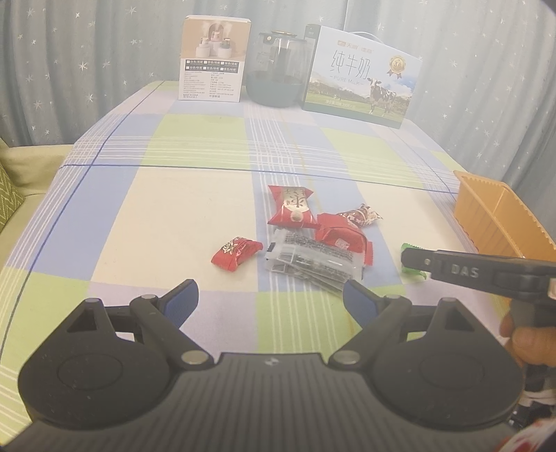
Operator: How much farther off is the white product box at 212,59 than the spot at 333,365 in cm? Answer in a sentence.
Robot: The distance from the camera to the white product box at 212,59 exceeds that to the spot at 333,365 by 37.8cm.
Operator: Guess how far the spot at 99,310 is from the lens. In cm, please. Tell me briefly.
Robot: The spot at 99,310 sits 7.5cm from the camera.
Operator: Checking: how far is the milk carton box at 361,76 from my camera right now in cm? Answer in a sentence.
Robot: Relative to the camera, the milk carton box at 361,76 sits at a depth of 49.0cm.
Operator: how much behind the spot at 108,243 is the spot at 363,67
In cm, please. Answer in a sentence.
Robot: The depth gap between the spot at 108,243 and the farther spot at 363,67 is 26.6cm.
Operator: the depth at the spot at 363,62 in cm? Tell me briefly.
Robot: The depth at the spot at 363,62 is 46.5cm.
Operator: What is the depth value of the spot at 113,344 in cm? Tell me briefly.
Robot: The spot at 113,344 sits 5.7cm from the camera.
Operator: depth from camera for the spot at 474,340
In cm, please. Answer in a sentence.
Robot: The picture puts the spot at 474,340 at a depth of 5.3cm.
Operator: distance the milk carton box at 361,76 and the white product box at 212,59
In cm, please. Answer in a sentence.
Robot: The distance separating the milk carton box at 361,76 and the white product box at 212,59 is roughly 32.3cm.
